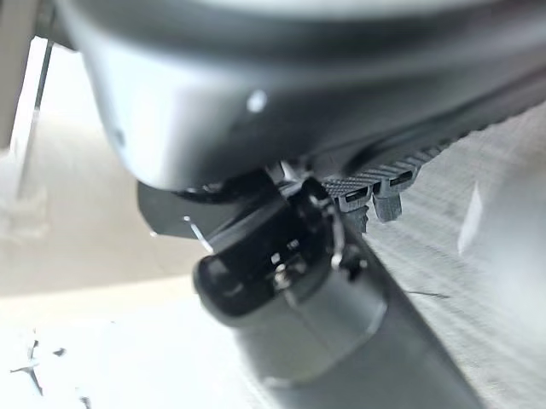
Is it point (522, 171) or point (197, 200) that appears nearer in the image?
point (197, 200)

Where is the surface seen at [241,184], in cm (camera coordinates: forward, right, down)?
(7.5, -0.9, -0.8)

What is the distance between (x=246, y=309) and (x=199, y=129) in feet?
0.149

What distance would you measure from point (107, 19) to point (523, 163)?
607 mm

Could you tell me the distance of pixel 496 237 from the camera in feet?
1.513

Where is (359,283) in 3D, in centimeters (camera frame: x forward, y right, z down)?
(6.5, 2.2, 1.8)

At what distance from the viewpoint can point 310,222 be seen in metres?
0.073

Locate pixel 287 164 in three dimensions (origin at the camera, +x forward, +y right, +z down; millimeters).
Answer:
(68, 4, -13)

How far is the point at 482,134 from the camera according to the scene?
463 mm

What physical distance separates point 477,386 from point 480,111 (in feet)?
2.117

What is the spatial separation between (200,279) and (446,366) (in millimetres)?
66

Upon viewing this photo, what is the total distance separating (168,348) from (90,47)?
1.092m

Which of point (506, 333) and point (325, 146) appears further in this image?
point (506, 333)

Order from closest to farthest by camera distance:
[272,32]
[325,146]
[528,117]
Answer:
[272,32] < [325,146] < [528,117]

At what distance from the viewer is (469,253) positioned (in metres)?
0.482

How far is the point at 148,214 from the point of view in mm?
87

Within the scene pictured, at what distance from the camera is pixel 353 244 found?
6.9cm

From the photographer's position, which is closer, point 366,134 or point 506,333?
point 366,134

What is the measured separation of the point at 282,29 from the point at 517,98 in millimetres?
64

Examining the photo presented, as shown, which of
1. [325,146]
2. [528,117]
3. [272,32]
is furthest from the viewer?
[528,117]

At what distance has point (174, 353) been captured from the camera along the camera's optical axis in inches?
36.33

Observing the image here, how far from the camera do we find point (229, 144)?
5.6 centimetres

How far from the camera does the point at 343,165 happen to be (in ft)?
0.250
